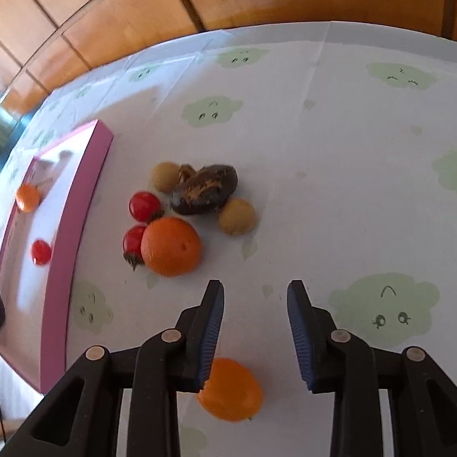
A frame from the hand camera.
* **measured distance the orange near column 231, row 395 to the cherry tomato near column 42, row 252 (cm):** 24.2
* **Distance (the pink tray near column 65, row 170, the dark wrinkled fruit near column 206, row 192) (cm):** 26.6
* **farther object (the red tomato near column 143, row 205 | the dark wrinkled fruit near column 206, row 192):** red tomato
